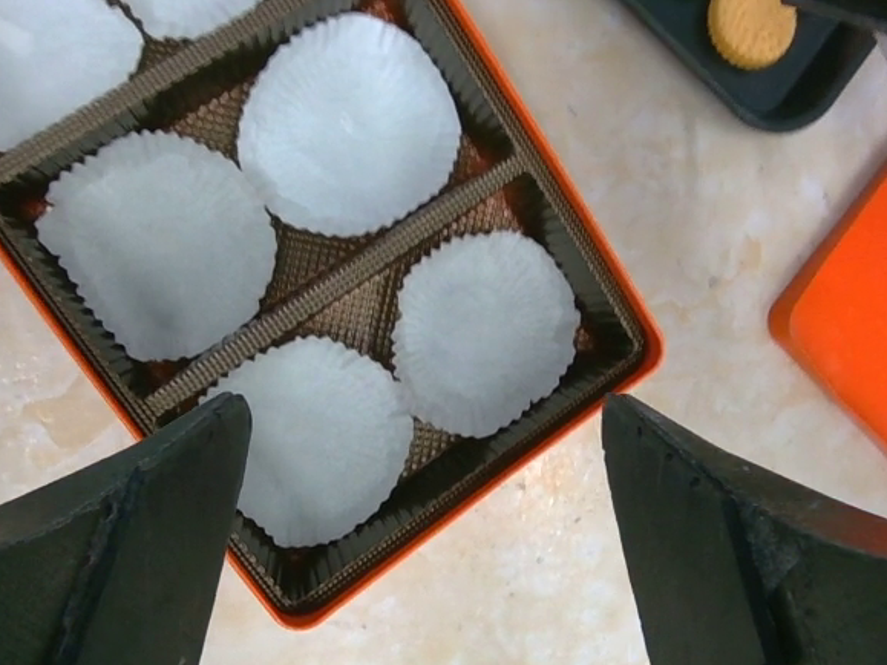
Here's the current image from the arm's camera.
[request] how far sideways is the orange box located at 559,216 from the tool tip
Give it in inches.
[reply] right by 2.3
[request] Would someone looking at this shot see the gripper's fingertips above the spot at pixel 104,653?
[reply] yes
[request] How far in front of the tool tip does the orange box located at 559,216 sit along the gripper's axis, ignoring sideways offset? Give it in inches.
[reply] 5.5
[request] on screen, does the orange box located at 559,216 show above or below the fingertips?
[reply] above
